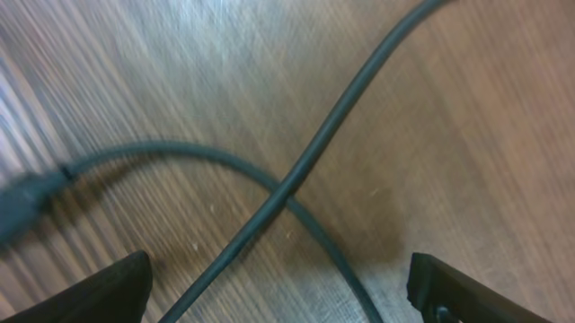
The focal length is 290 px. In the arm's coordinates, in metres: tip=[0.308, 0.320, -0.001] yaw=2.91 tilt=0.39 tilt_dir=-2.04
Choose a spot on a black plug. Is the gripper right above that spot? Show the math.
Black plug: at (27, 194)
Spot straight below the gripper: (281, 256)
Error right in the image ≈ -0.084 m
Error up in the image ≈ 0.023 m
Image right, in the arm's axes = (cos(yaw), sin(yaw)) = (cos(2.91), sin(2.91)) = (-0.973, 0.230)
Image up, in the arm's axes = (-sin(yaw), cos(yaw)) = (-0.230, -0.973)
Move = error right × image right + error up × image up = -0.084 × (-0.973, 0.230) + 0.023 × (-0.230, -0.973) = (0.076, -0.042) m
Goal = tip + move = (0.308, 0.320) + (0.076, -0.042) = (0.384, 0.278) m
Distance to move = √(0.076² + (-0.042)²) = 0.087 m
Lined up (within 0.02 m)? 0.087 ≥ 0.02, so no
